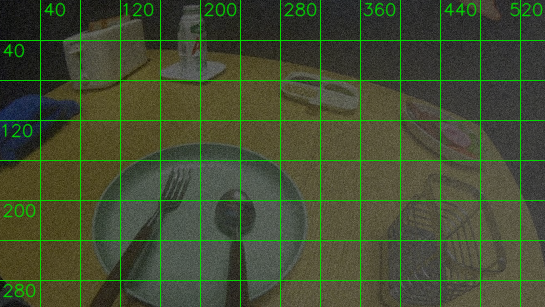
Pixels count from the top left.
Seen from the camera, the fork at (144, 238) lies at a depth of 19.3 centimeters.
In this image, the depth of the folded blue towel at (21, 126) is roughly 28.5 centimeters.
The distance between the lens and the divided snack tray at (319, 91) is 51.9 centimeters.
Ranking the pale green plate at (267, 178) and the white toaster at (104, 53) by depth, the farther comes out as the white toaster.
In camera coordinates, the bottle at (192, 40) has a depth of 51.8 centimeters.
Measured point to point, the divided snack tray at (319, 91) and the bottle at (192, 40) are 28.9 centimeters apart.
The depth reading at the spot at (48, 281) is 16.2 centimeters.
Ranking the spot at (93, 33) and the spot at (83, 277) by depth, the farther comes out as the spot at (93, 33).
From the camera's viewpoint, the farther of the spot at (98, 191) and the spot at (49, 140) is the spot at (49, 140).
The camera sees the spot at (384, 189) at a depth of 32.6 centimeters.
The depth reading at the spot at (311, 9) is 61.4 centimeters.
